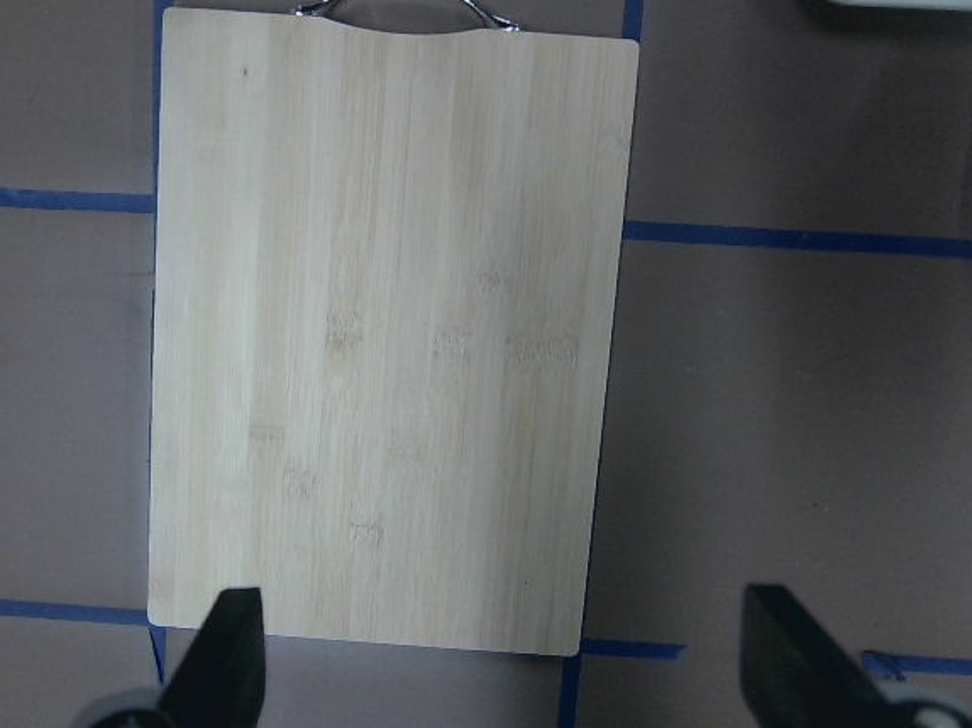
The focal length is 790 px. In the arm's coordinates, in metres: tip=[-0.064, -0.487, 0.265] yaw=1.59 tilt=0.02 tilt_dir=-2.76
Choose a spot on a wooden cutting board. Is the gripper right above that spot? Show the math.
Wooden cutting board: at (390, 207)
Going straight down, the gripper lands at: (465, 385)
Gap right in the picture: about -0.037 m
Gap up in the picture: about 0.096 m
Picture right, in the arm's axes = (cos(yaw), sin(yaw)) = (cos(1.59), sin(1.59)) = (-0.019, 1.000)
Picture up, in the arm's axes = (-sin(yaw), cos(yaw)) = (-1.000, -0.019)
Move = gap right * picture right + gap up * picture up = -0.037 * (-0.019, 1.000) + 0.096 * (-1.000, -0.019) = (-0.095, -0.039) m
Target = tip + move = (-0.064, -0.487) + (-0.095, -0.039) = (-0.159, -0.526) m
Distance to move = sqrt((-0.095)^2 + (-0.039)^2) = 0.103 m
Lined up (within 0.02 m)? 0.103 >= 0.02, so no
